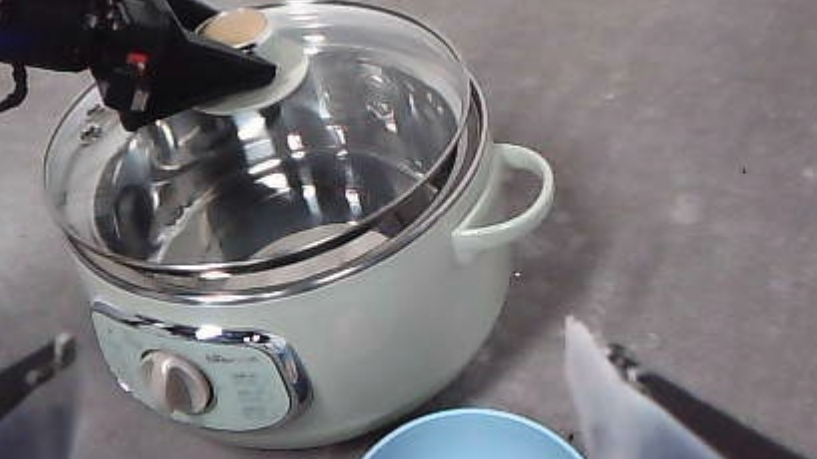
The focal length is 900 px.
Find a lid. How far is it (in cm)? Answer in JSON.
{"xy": [266, 178], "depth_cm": 56.3}
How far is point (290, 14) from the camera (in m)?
0.538
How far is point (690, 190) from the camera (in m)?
0.586
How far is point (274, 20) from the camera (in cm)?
53.6
